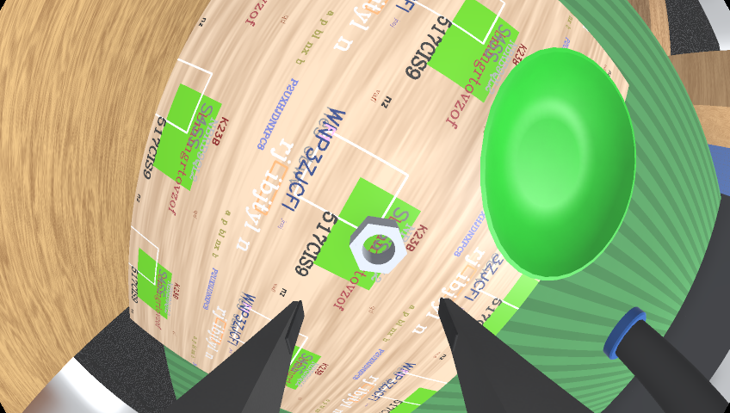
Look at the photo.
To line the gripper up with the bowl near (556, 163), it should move 14.3 cm right and 6.0 cm up.
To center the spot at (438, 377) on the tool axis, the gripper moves 7.1 cm right and 15.4 cm down.
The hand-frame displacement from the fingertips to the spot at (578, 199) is 17.4 cm right, 3.3 cm up and 7.1 cm forward.
